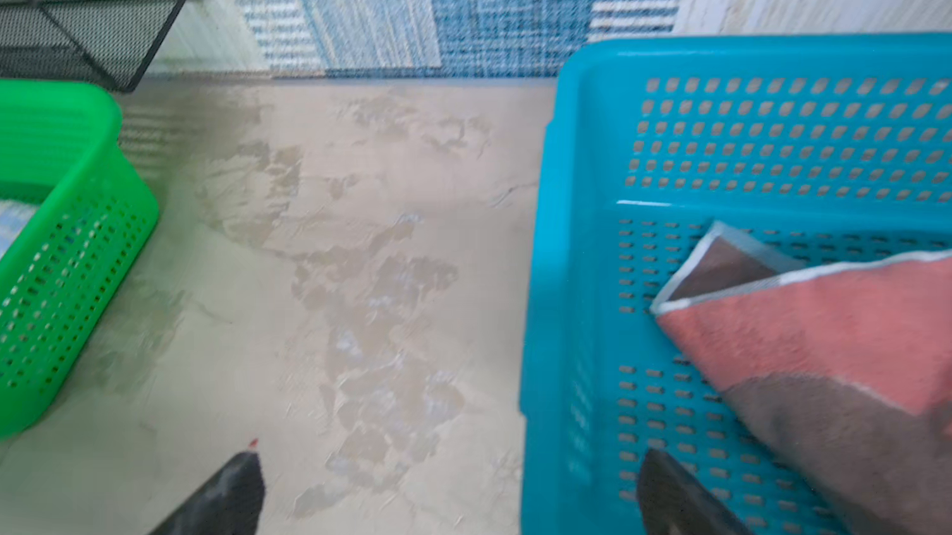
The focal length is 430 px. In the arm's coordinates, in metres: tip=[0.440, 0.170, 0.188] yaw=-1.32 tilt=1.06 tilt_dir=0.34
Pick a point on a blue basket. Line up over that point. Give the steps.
Blue basket: pixel (863, 148)
Spot straight below the gripper: (496, 518)
Offset right in the image ≈ 0.231 m
Offset up in the image ≈ 0.167 m
Image right, in the arm's axes = (cos(yaw), sin(yaw)) = (cos(-1.32), sin(-1.32)) = (0.248, -0.969)
Image up, in the arm's axes = (-sin(yaw), cos(yaw)) = (0.969, 0.248)
Move = offset right × image right + offset up × image up = 0.231 × (0.248, -0.969) + 0.167 × (0.969, 0.248) = (0.219, -0.182) m
New position = tip + move = (0.440, 0.170) + (0.219, -0.182) = (0.659, -0.012) m
Distance to move = √(0.219² + (-0.182)²) = 0.285 m
Lined up before the move (within 0.02 m)? 0.285 ≥ 0.02, so no
